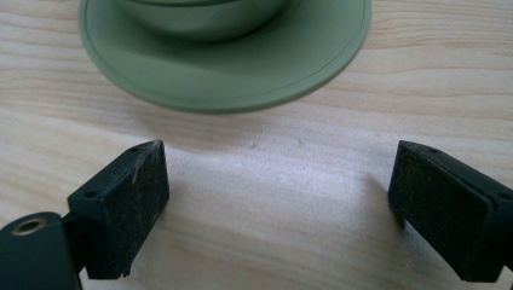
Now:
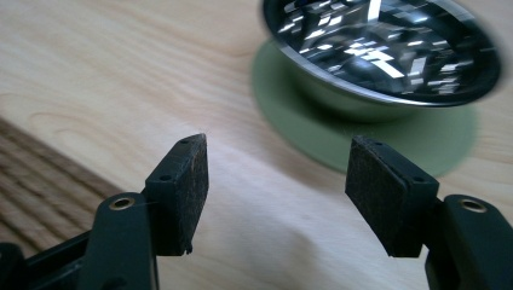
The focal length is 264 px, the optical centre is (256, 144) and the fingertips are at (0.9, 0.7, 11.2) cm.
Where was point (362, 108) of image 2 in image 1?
[212, 18]
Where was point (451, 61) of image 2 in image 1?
out of view
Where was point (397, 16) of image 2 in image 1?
out of view
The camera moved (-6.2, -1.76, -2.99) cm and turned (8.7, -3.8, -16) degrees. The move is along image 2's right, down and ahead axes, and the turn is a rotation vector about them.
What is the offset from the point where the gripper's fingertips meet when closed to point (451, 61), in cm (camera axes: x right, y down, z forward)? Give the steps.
In image 1: out of view, so can't triangulate
Depth by eye ≈ 16.5 cm
Right of the camera ≈ 12.4 cm
Down from the camera ≈ -5.3 cm
Offset = (right, down, depth) − fingertips = (12.4, -5.3, 16.5) − (0.9, 0.7, 11.2) = (11.5, -6.0, 5.3) cm
If I closed now, would that point be between the fingertips? no
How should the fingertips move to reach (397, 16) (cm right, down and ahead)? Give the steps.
In image 1: out of view, so can't triangulate
Depth by eye ≈ 18.9 cm
Right of the camera ≈ 10.2 cm
Down from the camera ≈ -9.3 cm
Offset = (right, down, depth) − fingertips = (10.2, -9.3, 18.9) − (0.9, 0.7, 11.2) = (9.3, -10.0, 7.7) cm
If I closed now, would that point be between the fingertips? no
